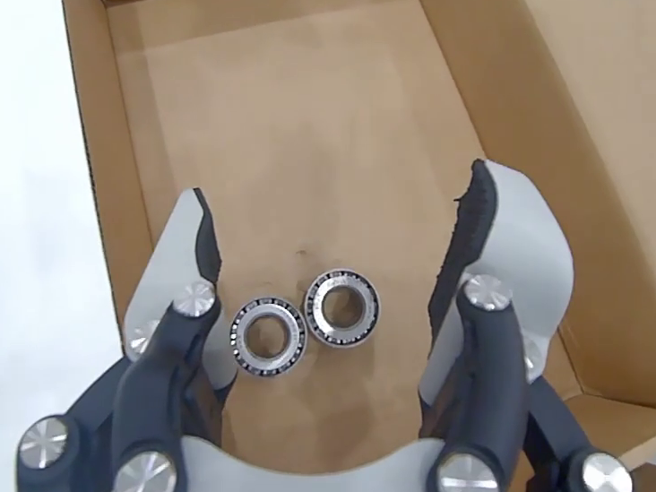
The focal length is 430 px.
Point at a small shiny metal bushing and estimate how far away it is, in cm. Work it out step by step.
Position in the image: (338, 282)
Edge pixels: (341, 269), (341, 346)
Span in pixels = 346 − 269 = 77 px
Physical span ≈ 3.7 cm
Depth = focal length × physical span ÷ span in pixels = 430 × 3.7 ÷ 77 = 20.7 cm
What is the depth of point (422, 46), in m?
0.272
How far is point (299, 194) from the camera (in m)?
0.238
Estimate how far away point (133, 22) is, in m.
0.259
